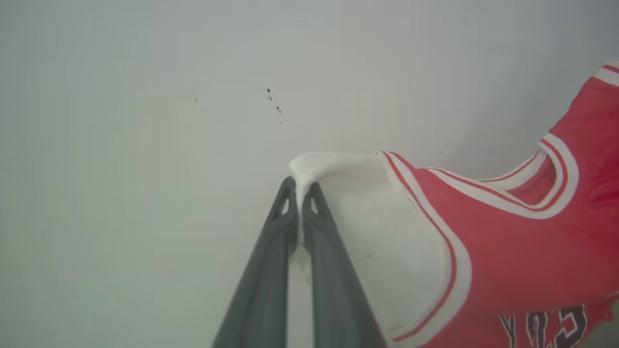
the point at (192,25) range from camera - 12.3 inches
